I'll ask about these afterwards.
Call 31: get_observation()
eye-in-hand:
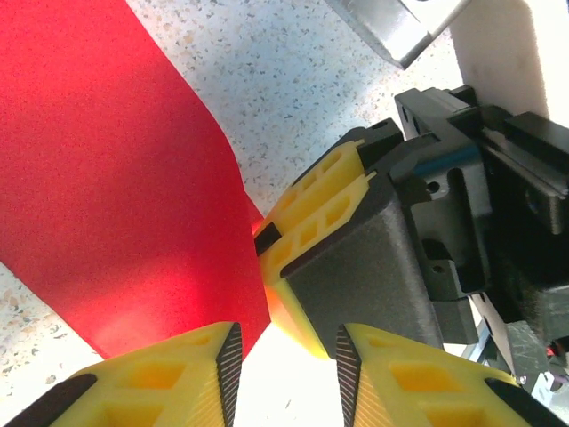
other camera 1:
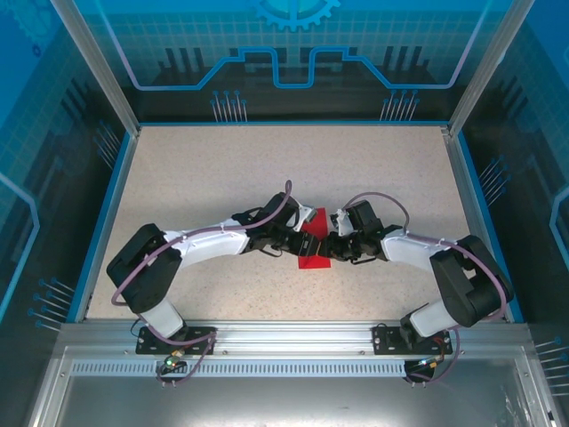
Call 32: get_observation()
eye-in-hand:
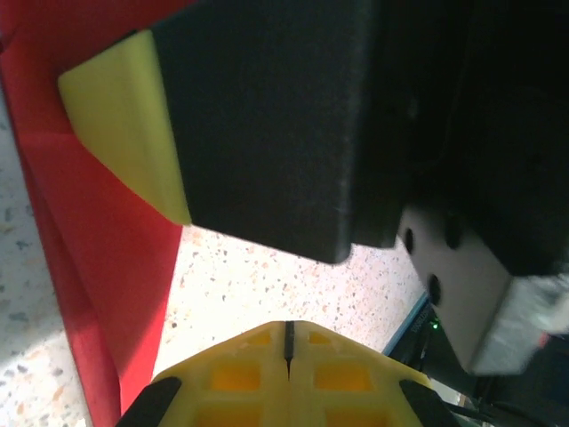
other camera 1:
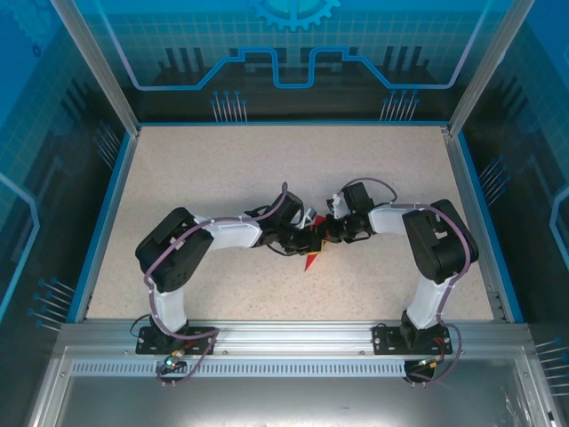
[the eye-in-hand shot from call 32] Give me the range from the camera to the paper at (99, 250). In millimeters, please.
It's roughly 93 mm from the lens.

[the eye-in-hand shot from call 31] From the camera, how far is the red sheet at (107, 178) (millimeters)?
That's 142 mm.

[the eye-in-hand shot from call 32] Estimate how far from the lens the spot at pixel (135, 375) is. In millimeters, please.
The camera is 111 mm from the spot at pixel (135, 375).

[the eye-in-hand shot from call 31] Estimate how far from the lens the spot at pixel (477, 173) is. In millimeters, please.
Roughly 80 mm from the viewpoint.

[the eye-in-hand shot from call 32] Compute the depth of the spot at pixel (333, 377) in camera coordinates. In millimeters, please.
I'd estimate 71 mm.

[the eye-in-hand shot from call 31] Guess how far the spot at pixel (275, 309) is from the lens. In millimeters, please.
It's roughly 111 mm from the lens.

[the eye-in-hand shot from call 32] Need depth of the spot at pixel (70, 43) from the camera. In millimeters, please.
Somewhere near 77 mm.

